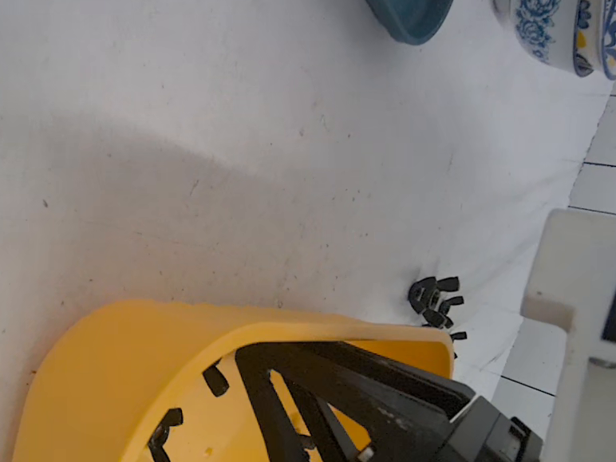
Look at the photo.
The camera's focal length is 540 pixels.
What depth would a depth sensor at the camera report for the spot at (248, 385)? Answer: The depth is 20.8 centimetres.
Camera distance of the spot at (16, 255)? Answer: I'd estimate 15.0 centimetres.
From the camera's point of view, is the spot at (510, 198) or the spot at (163, 202) farther away? Answer: I think the spot at (510, 198).
Distance, the spot at (75, 21) to the spot at (510, 198)? Answer: Roughly 51.8 centimetres.
What's the distance to the spot at (75, 21) from the camera position? Answer: 15.5 centimetres.
Work out how far the spot at (16, 255) is from the spot at (248, 385). Answer: Approximately 10.1 centimetres.
Can you tell me whether the spot at (34, 420) or the spot at (478, 119) is closer to the camera? Answer: It's the spot at (34, 420).
How far from the spot at (34, 420) is the spot at (478, 119)? Answer: They're about 38.8 centimetres apart.
